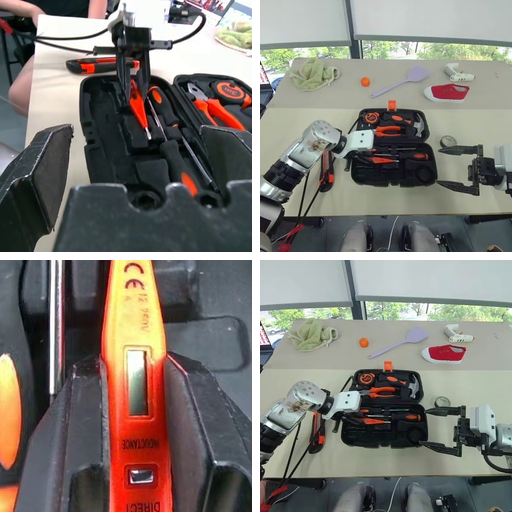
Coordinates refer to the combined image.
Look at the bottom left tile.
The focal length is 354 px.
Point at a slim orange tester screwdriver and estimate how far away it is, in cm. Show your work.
Location: (132, 354)
Endpoints: (102, 343), (166, 341)
Span in the image = √((166 − 102)² + (343 − 341)²) = 64 px
Physical span ≈ 1.7 cm
Depth = focal length × physical span ÷ span in the image = 354 × 1.7 ÷ 64 = 9.4 cm
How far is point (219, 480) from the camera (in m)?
0.061
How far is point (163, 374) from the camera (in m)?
0.093
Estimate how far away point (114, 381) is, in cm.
9.2
